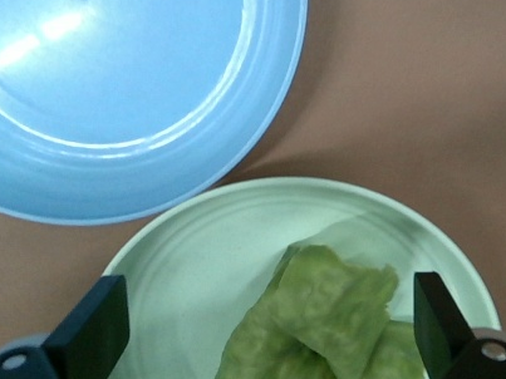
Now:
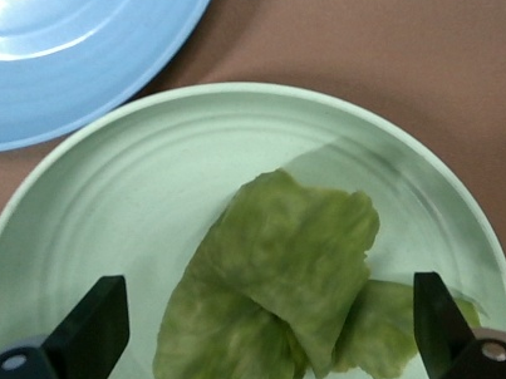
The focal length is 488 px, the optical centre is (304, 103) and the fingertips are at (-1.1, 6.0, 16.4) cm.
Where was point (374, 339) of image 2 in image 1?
[390, 368]
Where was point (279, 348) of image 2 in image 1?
[317, 376]
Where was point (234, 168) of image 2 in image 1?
[283, 232]
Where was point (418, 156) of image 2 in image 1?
[430, 233]
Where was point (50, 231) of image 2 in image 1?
[135, 278]
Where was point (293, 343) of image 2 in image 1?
[326, 370]
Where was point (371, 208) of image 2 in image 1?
[394, 274]
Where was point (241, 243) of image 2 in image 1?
[295, 302]
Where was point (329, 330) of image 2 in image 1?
[358, 364]
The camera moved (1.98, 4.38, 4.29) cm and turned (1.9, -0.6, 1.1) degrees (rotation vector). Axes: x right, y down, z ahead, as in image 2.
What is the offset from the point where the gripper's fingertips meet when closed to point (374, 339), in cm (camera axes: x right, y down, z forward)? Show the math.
Match in image 1: (390, 368)
Lens distortion: small
With the camera's turn undone = (390, 368) rotated by (-1.9, 0.6, -1.1) degrees = (402, 388)
Shift in y = 388 - 339 = 49 px
Pixels from centre = 388 - 103 = 285 px
Depth = (focal length * move down - pixels from centre * move ahead) / shift = (488 * 4.38 - 285 * 4.29) / 49 = (2137.44 - 1222.65) / 49 = 914.79 / 49 = 18.7 cm
Right of the camera = (x - centre x) * depth / focal length = (374 - 304) * 18.7 / 488 = 2.7 cm
Down from the camera = (y - centre y) * depth / focal length = (339 - 103) * 18.7 / 488 = 9.0 cm
Offset = (right, down, depth) - fingertips = (2.7, 9.0, 18.7) - (-1.1, 6.0, 16.4) = (3.8, 3.0, 2.3) cm
Would closing now pinch that exact spot? no
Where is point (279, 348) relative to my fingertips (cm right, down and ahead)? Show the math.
Match in image 1: (317, 376)
Lens distortion: small
With the camera's turn undone = (317, 376) rotated by (-1.9, 0.6, -1.1) degrees = (328, 397)
Shift in x = 328 - 279 = 49 px
Pixels from centre = 328 - 304 = 24 px
Depth = (focal length * move right - pixels from centre * move ahead) / shift = (488 * 1.98 - 24 * 4.29) / 49 = (966.24 - 102.96) / 49 = 863.28 / 49 = 17.6 cm
Right of the camera = (x - centre x) * depth / focal length = (279 - 304) * 17.6 / 488 = -0.9 cm
Down from the camera = (y - centre y) * depth / focal length = (348 - 103) * 17.6 / 488 = 8.8 cm
Offset = (right, down, depth) - fingertips = (-0.9, 8.8, 17.6) - (-1.1, 6.0, 16.4) = (0.2, 2.8, 1.2) cm
Would closing now pinch that exact spot? no
